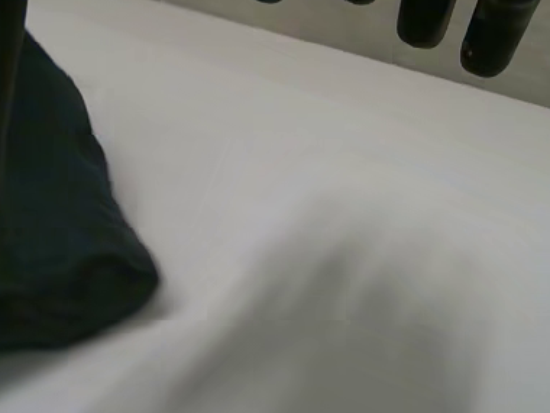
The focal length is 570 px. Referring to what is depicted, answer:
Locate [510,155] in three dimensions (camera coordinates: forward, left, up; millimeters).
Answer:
(447, -181, 39)

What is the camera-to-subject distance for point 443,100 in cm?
53.5

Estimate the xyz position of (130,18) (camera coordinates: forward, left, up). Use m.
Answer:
(0.642, 0.165, 0.215)

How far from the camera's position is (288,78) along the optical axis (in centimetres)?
54.5

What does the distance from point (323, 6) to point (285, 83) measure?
14.4 centimetres

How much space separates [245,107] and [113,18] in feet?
0.81

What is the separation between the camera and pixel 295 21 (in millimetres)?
644

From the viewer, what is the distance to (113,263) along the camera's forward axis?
10.65 inches

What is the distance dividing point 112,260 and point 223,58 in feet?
1.14

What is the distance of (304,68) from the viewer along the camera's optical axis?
0.57 meters

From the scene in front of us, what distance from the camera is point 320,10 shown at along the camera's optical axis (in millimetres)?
628

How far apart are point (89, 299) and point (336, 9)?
0.46 metres

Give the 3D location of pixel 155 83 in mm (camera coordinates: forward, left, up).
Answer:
(511, 108, 111)

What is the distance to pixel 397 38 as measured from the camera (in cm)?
60.1

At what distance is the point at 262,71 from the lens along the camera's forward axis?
552mm

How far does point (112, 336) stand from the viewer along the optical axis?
273 millimetres
